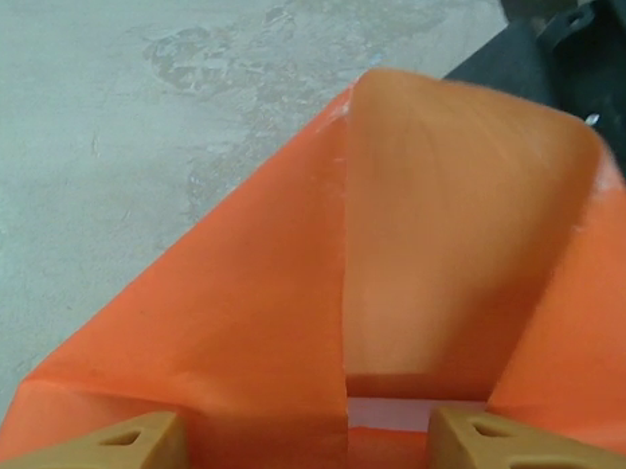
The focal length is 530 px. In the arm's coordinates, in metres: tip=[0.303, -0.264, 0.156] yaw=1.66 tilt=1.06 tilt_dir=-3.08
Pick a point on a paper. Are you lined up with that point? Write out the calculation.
Paper: pixel (280, 327)
Where the gripper would land if it went straight down: (304, 432)
Error right in the image ≈ -0.006 m
Error up in the image ≈ 0.015 m
Image right, in the arm's axes = (cos(yaw), sin(yaw)) = (cos(1.66), sin(1.66)) = (-0.089, 0.996)
Image up, in the arm's axes = (-sin(yaw), cos(yaw)) = (-0.996, -0.089)
Move = error right · image right + error up · image up = -0.006 · (-0.089, 0.996) + 0.015 · (-0.996, -0.089) = (-0.014, -0.007) m
Goal = tip + move = (0.303, -0.264) + (-0.014, -0.007) = (0.289, -0.271) m
Distance to move = √((-0.014)² + (-0.007)²) = 0.016 m
Lined up (within 0.02 m)? 0.016 < 0.02, so yes
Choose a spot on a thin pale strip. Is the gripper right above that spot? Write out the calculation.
Thin pale strip: pixel (413, 415)
Where the gripper would land if it went straight down: (304, 432)
Error right in the image ≈ 0.020 m
Error up in the image ≈ 0.004 m
Image right, in the arm's axes = (cos(yaw), sin(yaw)) = (cos(1.66), sin(1.66)) = (-0.089, 0.996)
Image up, in the arm's axes = (-sin(yaw), cos(yaw)) = (-0.996, -0.089)
Move = error right · image right + error up · image up = 0.020 · (-0.089, 0.996) + 0.004 · (-0.996, -0.089) = (-0.006, 0.020) m
Goal = tip + move = (0.303, -0.264) + (-0.006, 0.020) = (0.297, -0.244) m
Distance to move = √((-0.006)² + 0.020²) = 0.021 m
Lined up (within 0.02 m)? 0.021 ≥ 0.02, so no
